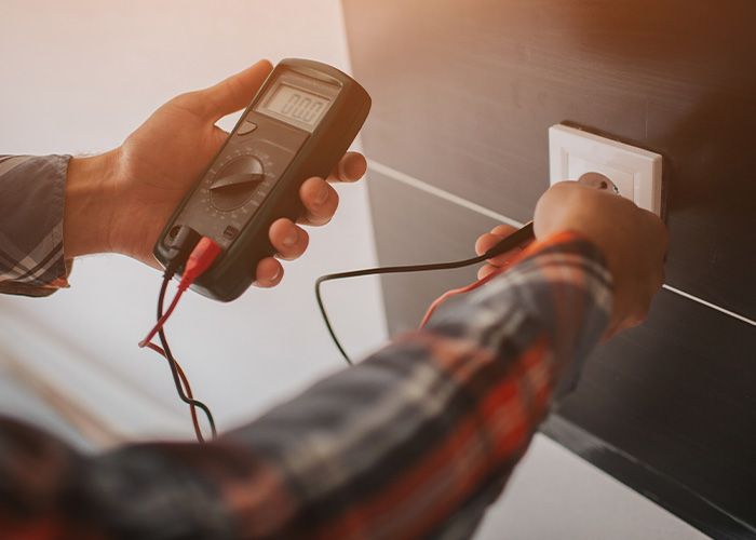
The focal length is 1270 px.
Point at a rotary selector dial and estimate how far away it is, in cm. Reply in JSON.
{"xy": [235, 183], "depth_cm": 85.3}
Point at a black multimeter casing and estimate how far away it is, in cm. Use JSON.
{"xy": [270, 171], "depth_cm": 84.9}
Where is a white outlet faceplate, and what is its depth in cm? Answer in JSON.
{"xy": [606, 163], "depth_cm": 79.7}
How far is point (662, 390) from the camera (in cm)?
87.1
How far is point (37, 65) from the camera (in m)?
1.188
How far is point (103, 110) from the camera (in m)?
1.156
